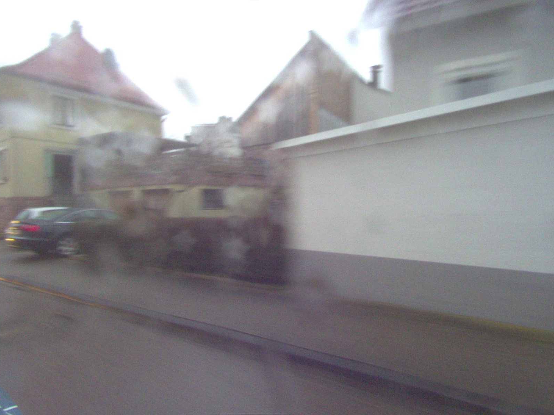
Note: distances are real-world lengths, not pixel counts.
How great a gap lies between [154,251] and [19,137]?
13.8m

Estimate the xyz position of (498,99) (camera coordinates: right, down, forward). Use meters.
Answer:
(2.32, -1.10, 3.78)

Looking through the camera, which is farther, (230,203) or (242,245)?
(230,203)

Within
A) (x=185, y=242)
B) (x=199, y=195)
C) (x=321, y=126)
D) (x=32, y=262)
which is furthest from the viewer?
(x=199, y=195)

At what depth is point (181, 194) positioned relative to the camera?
12.4m

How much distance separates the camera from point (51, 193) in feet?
54.4

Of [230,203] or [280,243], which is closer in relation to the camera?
[280,243]

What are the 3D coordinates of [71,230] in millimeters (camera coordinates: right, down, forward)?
(-6051, 661, 9828)

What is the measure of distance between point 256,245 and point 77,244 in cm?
688

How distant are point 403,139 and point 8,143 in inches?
724

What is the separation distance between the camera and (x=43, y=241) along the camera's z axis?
30.0 ft

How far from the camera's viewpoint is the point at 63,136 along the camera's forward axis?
17591 mm

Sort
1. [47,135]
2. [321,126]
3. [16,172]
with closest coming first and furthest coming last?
[321,126], [16,172], [47,135]

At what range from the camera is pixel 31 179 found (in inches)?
644

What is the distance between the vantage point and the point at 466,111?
3977 mm

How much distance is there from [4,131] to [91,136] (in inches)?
152

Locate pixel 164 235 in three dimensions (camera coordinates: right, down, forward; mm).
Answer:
(-2332, 561, 6994)

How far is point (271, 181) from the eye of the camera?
46.4ft

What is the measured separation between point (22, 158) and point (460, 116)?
18807 mm

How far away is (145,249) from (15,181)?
13.0 m

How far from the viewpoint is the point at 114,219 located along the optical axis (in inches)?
313

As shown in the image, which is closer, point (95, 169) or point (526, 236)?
point (526, 236)

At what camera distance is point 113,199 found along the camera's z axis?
1562 cm
